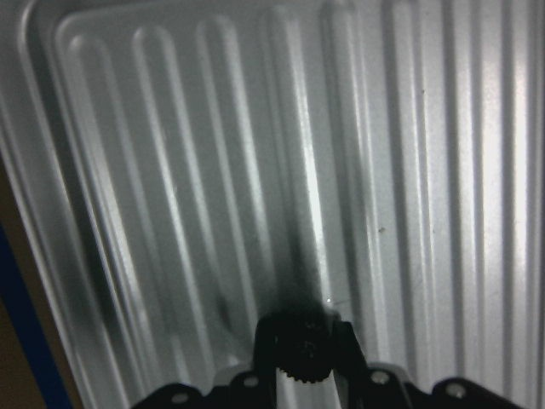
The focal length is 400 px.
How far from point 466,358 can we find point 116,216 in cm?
15.5

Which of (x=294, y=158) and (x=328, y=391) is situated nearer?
(x=294, y=158)

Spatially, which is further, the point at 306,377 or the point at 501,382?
the point at 501,382

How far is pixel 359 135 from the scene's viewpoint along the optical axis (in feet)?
0.469

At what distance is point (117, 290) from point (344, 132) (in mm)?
103

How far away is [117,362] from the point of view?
0.514 ft

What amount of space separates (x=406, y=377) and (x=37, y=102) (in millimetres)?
172

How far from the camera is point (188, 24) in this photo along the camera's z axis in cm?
13.0

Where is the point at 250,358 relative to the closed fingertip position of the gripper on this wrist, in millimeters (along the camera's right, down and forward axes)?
(-21, 5, 1)

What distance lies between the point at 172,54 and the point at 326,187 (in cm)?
7.0

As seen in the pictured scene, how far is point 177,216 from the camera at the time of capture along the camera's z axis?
14.5cm

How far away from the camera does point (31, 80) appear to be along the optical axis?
12.8 cm

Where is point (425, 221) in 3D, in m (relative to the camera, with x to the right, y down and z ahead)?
(0.058, 0.007, 0.153)

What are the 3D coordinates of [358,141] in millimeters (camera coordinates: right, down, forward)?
(30, -23, 143)

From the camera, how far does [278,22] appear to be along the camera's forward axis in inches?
5.18

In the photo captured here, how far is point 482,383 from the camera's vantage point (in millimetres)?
174

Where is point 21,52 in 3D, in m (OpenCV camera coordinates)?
(-0.081, -0.048, 0.125)

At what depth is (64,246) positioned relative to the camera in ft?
0.471

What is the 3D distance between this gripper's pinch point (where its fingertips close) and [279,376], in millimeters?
17

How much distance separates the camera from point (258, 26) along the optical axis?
0.432 ft

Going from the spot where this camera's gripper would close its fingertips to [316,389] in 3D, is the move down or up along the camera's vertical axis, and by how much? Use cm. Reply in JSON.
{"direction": "down", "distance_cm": 2.1}

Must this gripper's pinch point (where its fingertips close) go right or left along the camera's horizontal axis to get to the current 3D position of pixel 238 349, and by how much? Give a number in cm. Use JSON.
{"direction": "left", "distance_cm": 2.6}

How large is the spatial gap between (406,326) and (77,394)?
137 millimetres

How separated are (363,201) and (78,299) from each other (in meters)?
0.113
